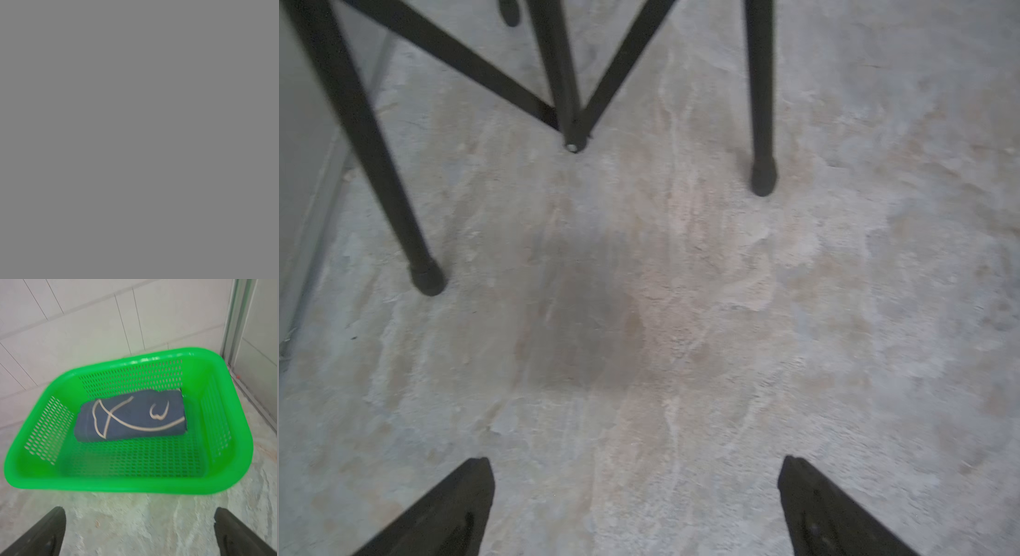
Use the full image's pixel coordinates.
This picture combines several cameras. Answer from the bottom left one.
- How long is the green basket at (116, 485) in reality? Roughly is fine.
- 38 centimeters.
